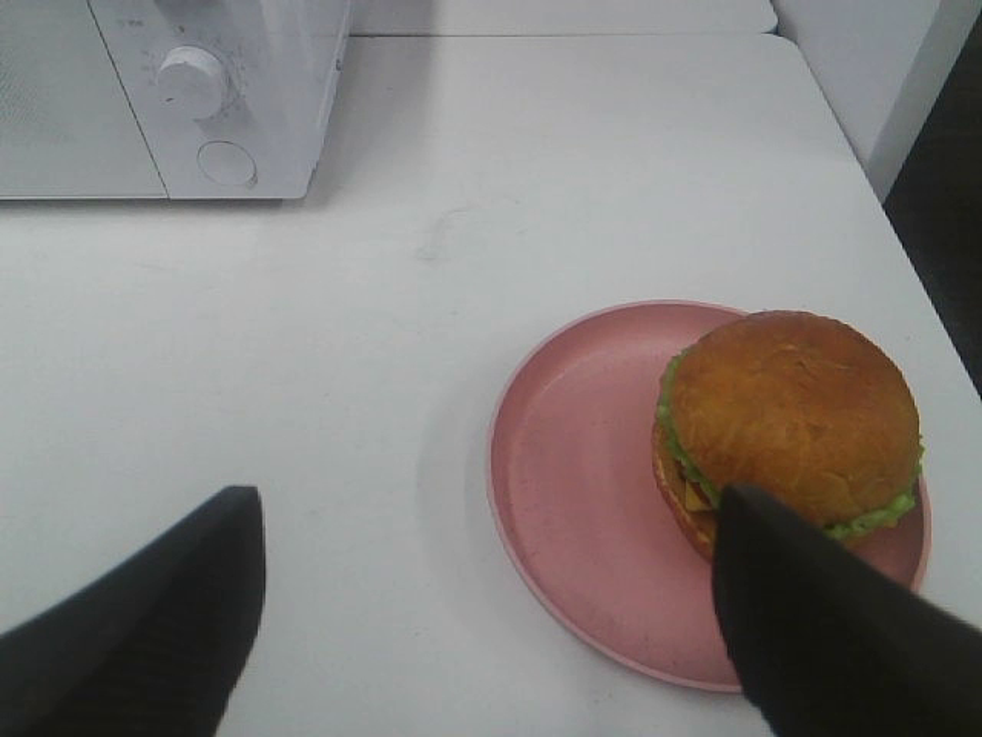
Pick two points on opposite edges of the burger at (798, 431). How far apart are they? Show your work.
True size ≈ 10.8 cm
Endpoints: (653, 439), (918, 425)
Apparent size = √((918 - 653)² + (439 - 425)²) = 265 px
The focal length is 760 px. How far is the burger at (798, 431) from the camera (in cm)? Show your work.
Depth = focal length × true size / apparent size = 760 × 10.8 / 265 = 31.0 cm
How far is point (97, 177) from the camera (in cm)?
50.5
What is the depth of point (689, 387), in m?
0.328
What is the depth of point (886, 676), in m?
0.075
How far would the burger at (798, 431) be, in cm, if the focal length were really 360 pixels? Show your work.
Depth = focal length × true size / apparent size = 360 × 10.8 / 265 = 14.7 cm
